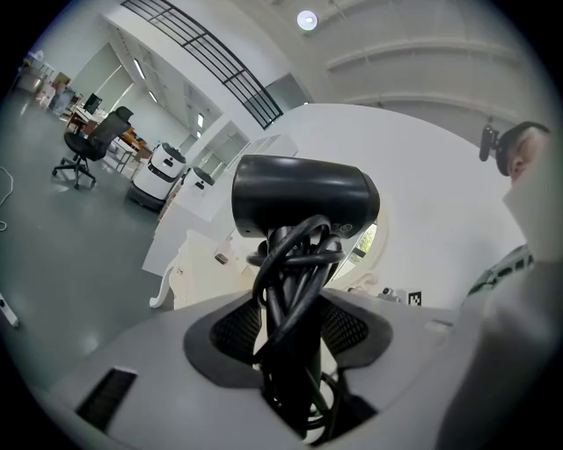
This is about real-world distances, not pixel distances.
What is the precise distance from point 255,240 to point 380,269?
0.814m

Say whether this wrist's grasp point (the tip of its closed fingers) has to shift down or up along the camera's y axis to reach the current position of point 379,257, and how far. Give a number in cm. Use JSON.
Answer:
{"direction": "down", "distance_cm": 8.4}

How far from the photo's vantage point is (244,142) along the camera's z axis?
3.191 meters

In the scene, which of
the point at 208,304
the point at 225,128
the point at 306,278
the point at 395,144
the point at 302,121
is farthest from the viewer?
the point at 225,128

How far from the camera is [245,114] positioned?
2.547m

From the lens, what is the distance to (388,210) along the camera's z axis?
556 millimetres

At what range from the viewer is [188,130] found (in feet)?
13.748

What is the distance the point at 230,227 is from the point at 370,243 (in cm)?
115.5

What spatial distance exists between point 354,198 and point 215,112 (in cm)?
406.9

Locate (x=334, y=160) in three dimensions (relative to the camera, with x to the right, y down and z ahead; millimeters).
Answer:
(405, -513, 964)

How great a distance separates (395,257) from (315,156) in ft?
3.387

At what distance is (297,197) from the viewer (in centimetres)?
10.2

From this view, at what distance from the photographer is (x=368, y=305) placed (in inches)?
2.55

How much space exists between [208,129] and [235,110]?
0.787 m

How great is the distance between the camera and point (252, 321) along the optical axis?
0.087m

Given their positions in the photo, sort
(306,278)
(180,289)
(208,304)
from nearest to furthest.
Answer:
(208,304) < (306,278) < (180,289)

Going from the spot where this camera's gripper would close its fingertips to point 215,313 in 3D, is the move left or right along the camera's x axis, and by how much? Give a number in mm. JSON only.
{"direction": "left", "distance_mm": 47}

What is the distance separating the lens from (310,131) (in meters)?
1.481

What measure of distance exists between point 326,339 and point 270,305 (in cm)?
5.3

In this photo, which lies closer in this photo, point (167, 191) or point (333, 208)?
point (333, 208)

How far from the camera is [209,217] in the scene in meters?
1.174

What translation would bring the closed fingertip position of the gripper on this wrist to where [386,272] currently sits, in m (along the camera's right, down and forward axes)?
(0.409, 0.143, 0.335)

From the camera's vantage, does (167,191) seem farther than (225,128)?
No

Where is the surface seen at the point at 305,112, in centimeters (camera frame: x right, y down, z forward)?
(42.1, -217.3, 209.7)

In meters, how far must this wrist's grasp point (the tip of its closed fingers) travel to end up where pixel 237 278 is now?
0.642

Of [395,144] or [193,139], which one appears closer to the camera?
[395,144]

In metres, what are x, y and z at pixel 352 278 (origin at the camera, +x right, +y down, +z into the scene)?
(0.279, 0.219, 0.486)
